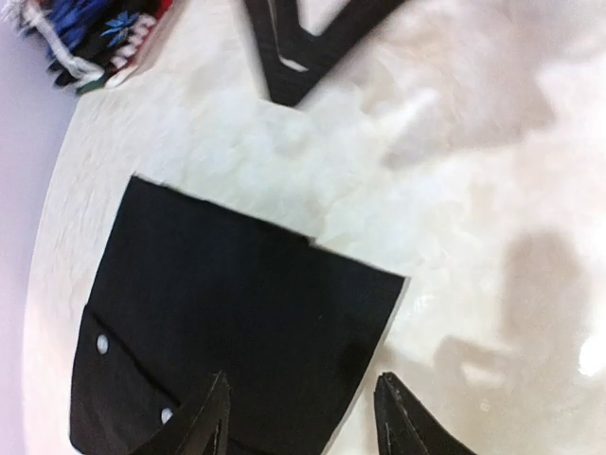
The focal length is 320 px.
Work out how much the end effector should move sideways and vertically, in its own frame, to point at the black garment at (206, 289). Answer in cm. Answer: The gripper should go 5.7 centimetres to the left and 2.7 centimetres down.
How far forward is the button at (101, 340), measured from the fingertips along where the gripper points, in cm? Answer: Around 8.9 centimetres to go.
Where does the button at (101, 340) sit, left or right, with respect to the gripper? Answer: Hmm, left.
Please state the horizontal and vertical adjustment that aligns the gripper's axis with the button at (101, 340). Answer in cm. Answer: To line the gripper up with the button at (101, 340) in its own frame, it should move 15.7 centimetres to the left and 8.5 centimetres down.
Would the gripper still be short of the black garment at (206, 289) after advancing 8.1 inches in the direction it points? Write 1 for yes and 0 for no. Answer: 0
